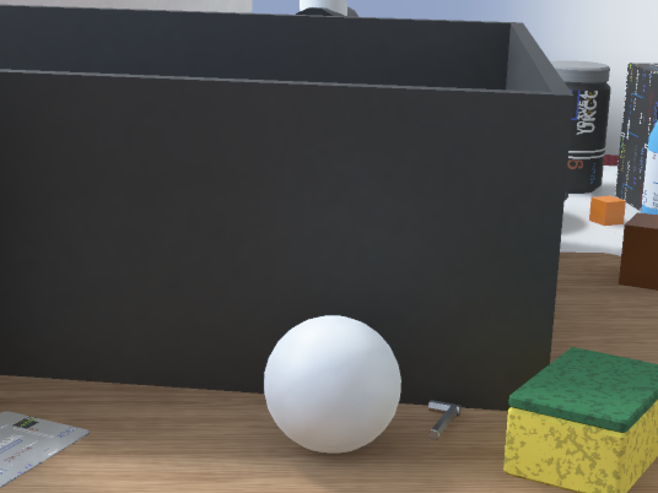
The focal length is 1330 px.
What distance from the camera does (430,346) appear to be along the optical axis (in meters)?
0.710

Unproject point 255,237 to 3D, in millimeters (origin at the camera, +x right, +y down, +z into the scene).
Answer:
(-39, -5, 703)

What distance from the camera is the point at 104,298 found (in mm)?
718

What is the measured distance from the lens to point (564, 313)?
2.922 ft

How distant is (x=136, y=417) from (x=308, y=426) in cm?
10.9

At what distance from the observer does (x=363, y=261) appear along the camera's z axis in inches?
27.62

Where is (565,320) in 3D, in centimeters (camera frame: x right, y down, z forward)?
(15.3, 4.8, 87.5)

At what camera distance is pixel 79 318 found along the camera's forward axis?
0.722 meters

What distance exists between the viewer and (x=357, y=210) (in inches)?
27.35

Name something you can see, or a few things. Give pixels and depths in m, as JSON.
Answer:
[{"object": "block", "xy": [607, 210], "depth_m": 1.139}, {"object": "ball", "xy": [332, 384], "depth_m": 0.616}]

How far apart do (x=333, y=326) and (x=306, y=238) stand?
81 mm

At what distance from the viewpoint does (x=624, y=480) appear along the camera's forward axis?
612 millimetres

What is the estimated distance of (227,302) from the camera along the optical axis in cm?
71.3
